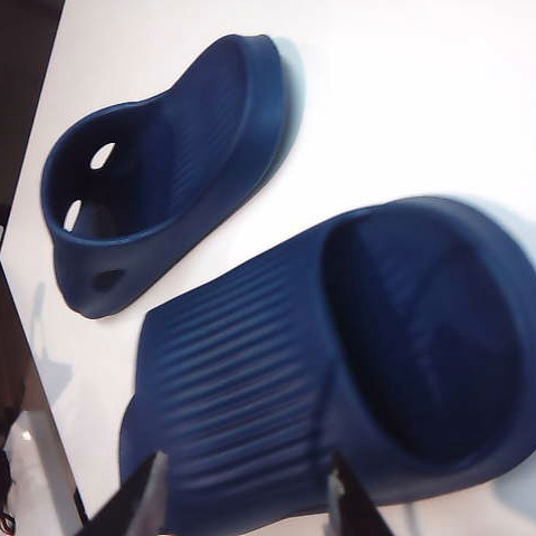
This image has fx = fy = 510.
Along the approach vector, what's the offset from the TCP to the slipper at (390, 340)? Answer: 8.1 centimetres
Which way should the end effector shift to line up with the slipper at (390, 340), left or right? Answer: Right
